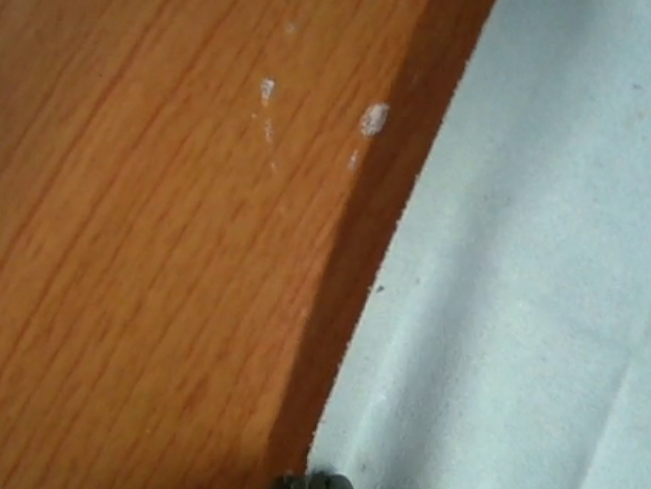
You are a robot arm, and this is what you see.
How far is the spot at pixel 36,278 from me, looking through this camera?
91 millimeters

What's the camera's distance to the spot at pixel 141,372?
92 millimeters

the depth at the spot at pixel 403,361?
99 millimeters

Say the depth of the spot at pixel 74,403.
90 millimeters

